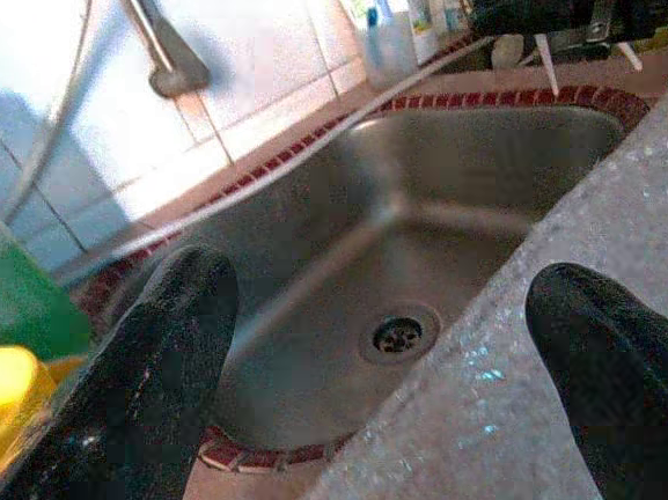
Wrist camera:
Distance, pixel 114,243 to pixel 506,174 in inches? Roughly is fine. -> About 16 in
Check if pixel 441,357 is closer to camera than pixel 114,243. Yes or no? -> Yes
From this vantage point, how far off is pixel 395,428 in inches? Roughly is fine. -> About 6 in
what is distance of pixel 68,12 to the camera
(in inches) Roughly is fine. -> About 17 in
